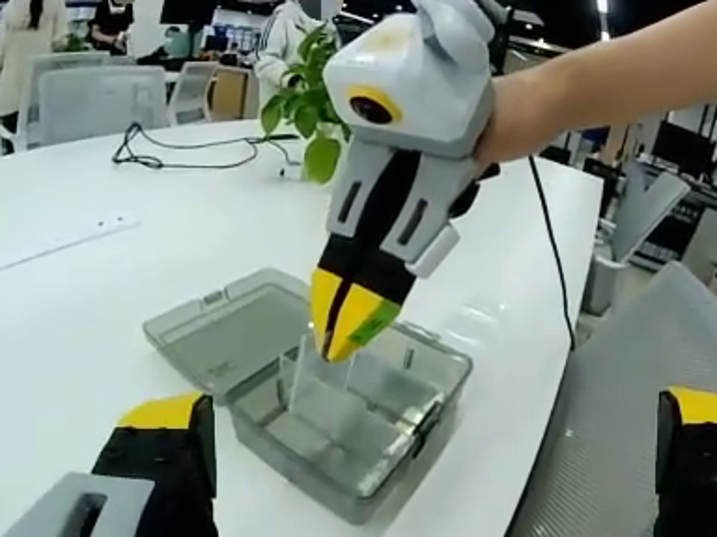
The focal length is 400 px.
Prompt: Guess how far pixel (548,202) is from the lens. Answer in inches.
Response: 37.4

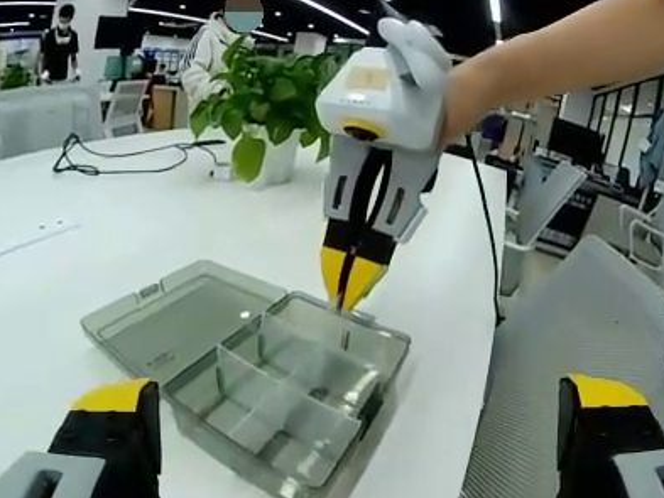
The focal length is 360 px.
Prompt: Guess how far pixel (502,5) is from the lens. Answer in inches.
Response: 141.9

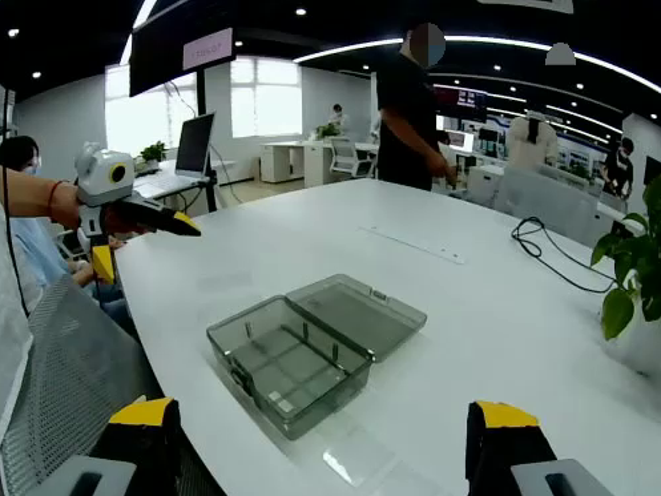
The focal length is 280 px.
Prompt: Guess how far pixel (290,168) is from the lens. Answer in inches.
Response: 195.9

